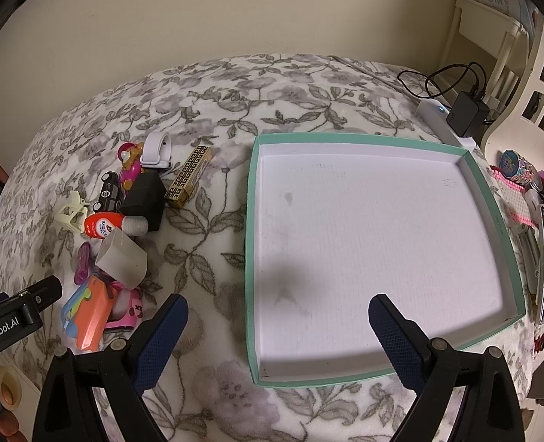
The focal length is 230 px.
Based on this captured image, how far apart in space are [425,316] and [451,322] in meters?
0.035

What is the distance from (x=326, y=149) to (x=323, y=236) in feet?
0.346

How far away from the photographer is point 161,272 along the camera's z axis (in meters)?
0.198

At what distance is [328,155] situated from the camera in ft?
0.823

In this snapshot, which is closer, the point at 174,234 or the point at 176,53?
the point at 174,234

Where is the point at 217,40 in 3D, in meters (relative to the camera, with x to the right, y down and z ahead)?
(-0.127, -0.420, 0.400)

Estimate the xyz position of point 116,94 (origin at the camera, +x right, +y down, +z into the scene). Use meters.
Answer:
(-0.400, -0.331, 0.423)

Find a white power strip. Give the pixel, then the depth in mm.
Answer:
(440, 119), 259 mm

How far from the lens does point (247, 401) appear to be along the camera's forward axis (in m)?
0.140

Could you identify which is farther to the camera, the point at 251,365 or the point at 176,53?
the point at 176,53

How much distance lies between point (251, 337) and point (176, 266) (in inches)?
3.94

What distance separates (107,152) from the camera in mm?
297

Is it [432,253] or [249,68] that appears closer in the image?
[432,253]

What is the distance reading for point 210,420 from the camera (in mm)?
130

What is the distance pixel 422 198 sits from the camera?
21.8 centimetres

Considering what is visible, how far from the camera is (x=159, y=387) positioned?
0.143 meters

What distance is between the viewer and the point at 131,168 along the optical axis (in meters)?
0.229

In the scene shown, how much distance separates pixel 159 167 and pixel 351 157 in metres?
0.221
